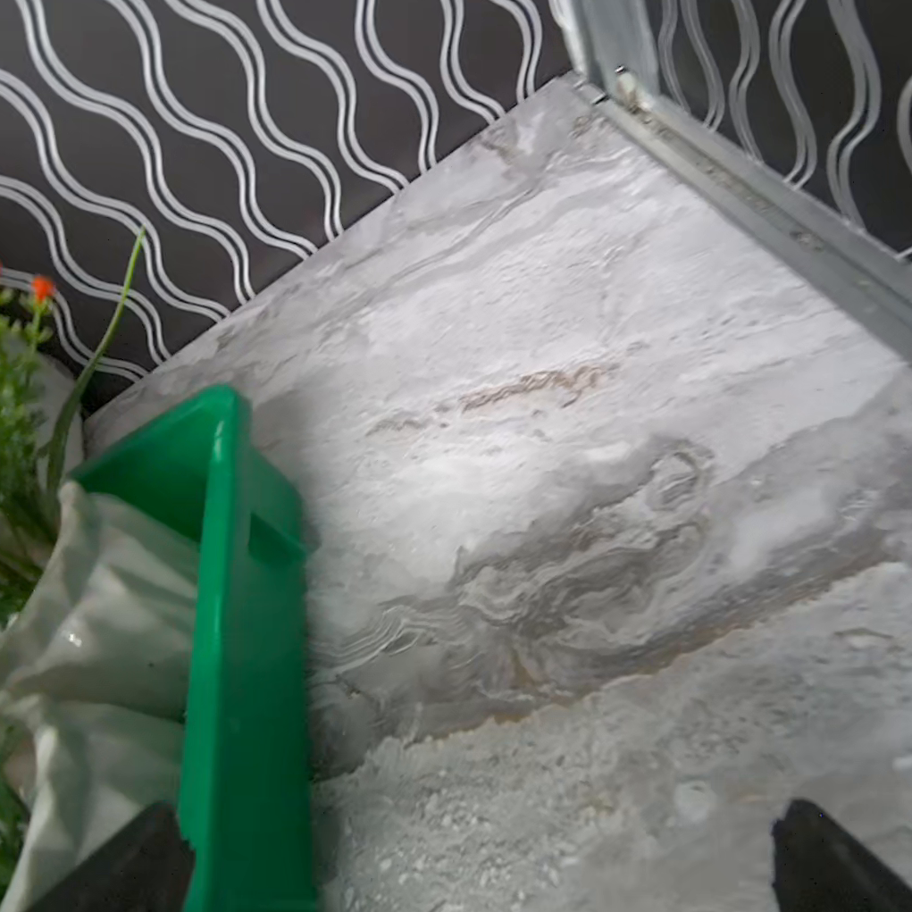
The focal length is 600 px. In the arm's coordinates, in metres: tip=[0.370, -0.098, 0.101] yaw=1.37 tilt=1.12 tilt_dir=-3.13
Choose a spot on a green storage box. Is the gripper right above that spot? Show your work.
Green storage box: pixel (185, 471)
Where the gripper would land: (622, 890)
Gap right in the image ≈ -0.171 m
Gap up in the image ≈ 0.153 m
Image right, in the arm's axes = (cos(yaw), sin(yaw)) = (cos(1.37), sin(1.37)) = (0.199, 0.980)
Image up, in the arm's axes = (-sin(yaw), cos(yaw)) = (-0.980, 0.199)
Move = gap right × image right + gap up × image up = -0.171 × (0.199, 0.980) + 0.153 × (-0.980, 0.199) = (-0.184, -0.137) m
Goal = tip + move = (0.370, -0.098) + (-0.184, -0.137) = (0.186, -0.235) m
Distance to move = √((-0.184)² + (-0.137)²) = 0.229 m
Lined up (within 0.02 m)? 0.229 ≥ 0.02, so no
